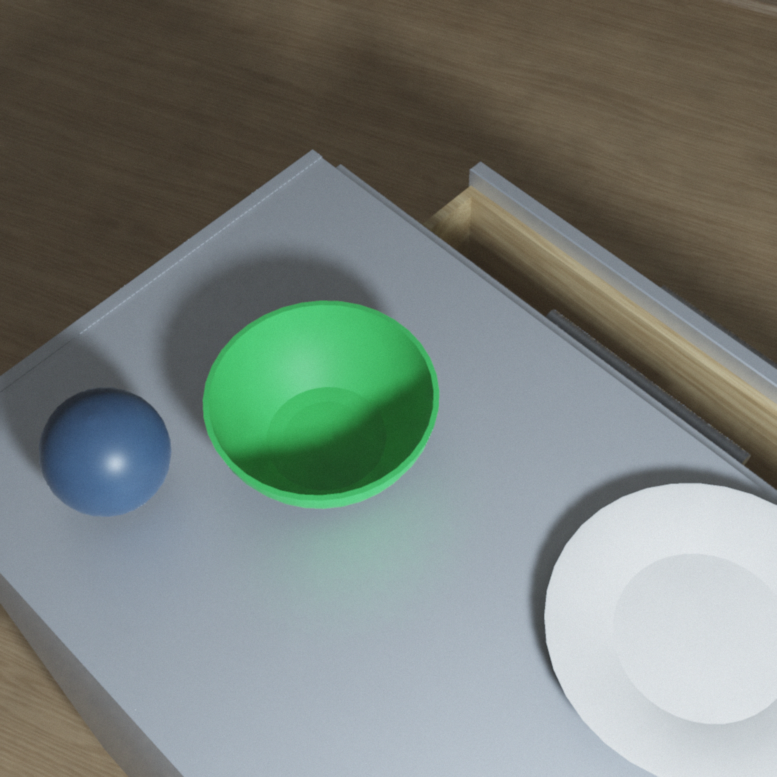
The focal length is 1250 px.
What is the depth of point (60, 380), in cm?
72.0
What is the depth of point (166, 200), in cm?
150.6
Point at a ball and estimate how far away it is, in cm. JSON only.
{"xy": [105, 451], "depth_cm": 62.1}
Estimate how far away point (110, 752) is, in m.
1.083
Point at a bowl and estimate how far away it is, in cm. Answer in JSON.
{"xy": [321, 403], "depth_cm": 70.3}
